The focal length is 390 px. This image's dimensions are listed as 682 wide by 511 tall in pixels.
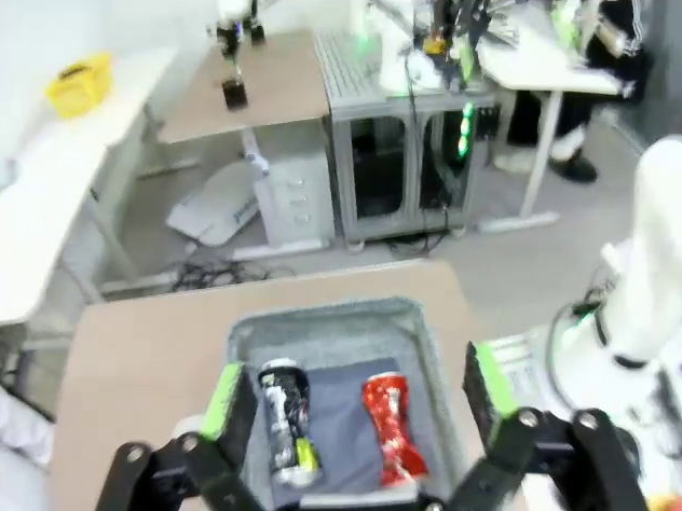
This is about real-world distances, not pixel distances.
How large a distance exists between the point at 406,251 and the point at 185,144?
1.729 meters

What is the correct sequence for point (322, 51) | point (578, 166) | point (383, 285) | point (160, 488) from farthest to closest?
point (578, 166) → point (322, 51) → point (383, 285) → point (160, 488)

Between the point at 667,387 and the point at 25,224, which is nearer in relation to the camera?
the point at 667,387

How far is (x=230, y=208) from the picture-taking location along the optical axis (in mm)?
1876

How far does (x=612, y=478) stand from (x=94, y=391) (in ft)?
1.865

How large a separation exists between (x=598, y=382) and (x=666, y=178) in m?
0.298

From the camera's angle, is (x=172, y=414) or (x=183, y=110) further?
(x=183, y=110)

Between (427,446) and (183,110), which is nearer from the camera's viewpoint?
(427,446)

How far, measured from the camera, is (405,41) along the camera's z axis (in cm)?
115.3

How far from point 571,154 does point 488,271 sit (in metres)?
1.092

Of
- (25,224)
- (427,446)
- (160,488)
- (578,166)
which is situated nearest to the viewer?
(160,488)

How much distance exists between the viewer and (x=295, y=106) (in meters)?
1.277

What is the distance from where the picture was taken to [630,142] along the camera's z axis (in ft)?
7.626

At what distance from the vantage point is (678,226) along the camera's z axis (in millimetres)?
284

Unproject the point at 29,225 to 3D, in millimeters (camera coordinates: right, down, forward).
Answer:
(-744, -74, 723)

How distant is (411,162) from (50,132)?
1.509m

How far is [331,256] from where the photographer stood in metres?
1.706

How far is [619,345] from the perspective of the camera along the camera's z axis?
0.400 metres

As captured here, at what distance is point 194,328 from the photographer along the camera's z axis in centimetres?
51.2

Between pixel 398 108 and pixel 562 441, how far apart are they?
4.337 ft

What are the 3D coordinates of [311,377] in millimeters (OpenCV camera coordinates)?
(-35, 146, 451)

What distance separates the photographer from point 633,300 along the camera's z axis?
0.369 meters

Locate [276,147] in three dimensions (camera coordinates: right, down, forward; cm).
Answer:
(-24.8, -42.0, 146.3)
